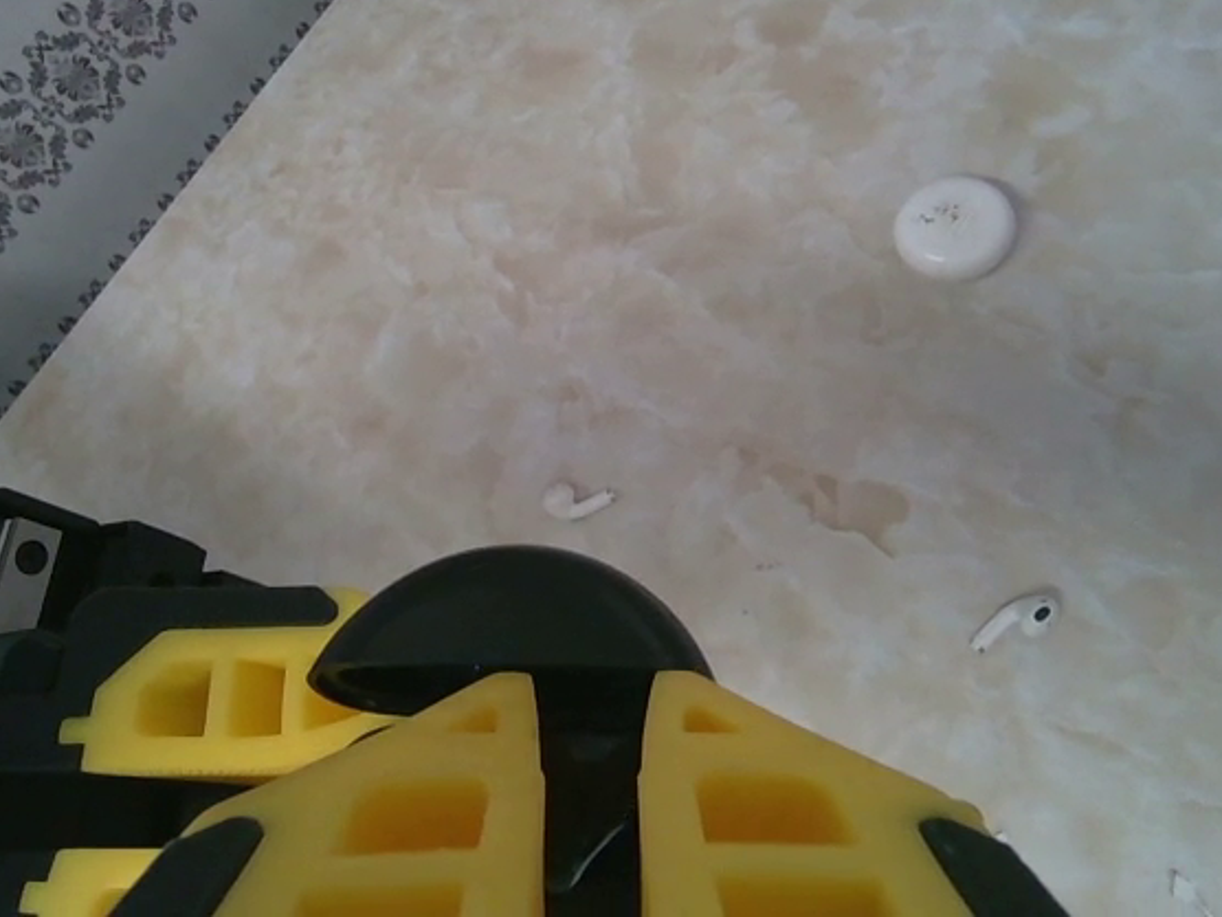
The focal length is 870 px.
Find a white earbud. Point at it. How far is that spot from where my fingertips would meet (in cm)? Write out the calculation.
Where the fingertips would meet: pixel (595, 725), depth ≈ 9.3 cm
White earbud: pixel (1036, 610), depth ≈ 31.2 cm
Forward = object depth - fingertip depth = 31.2 - 9.3 = 21.9 cm
Right of the fingertips ≈ 16.2 cm
Down from the fingertips ≈ 4.1 cm
Straight-line distance = sqrt(forward^2 + right^2 + down^2) = sqrt(21.9^2 + 16.2^2 + 4.1^2) = 27.5 cm
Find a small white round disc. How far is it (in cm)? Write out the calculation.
Location: (957, 225)
Edges: (895, 228), (1016, 228)
Size in the image = 1016 - 895 = 121 px
Real size ≈ 4.9 cm
Depth = focal length * real size / size in the image = 870 * 4.9 / 121 = 35.2 cm
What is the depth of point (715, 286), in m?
0.42
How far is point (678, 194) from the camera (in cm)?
45.5
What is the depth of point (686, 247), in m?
0.44
